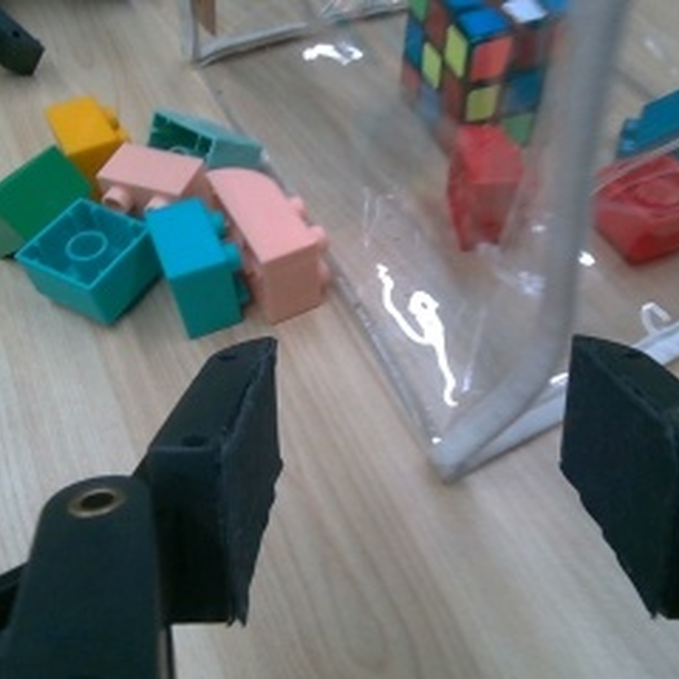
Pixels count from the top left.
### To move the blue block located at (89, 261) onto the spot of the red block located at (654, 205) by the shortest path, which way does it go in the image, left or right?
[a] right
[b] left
a

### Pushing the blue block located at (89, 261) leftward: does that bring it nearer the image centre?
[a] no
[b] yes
a

